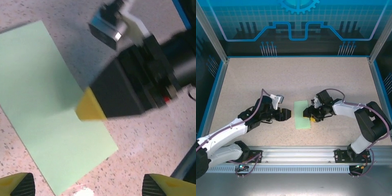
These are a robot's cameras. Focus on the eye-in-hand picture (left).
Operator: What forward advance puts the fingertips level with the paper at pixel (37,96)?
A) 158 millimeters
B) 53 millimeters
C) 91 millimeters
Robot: A) 158 millimeters
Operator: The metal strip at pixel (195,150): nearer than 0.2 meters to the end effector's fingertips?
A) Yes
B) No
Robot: B) No
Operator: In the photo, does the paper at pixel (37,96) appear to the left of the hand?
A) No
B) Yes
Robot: B) Yes
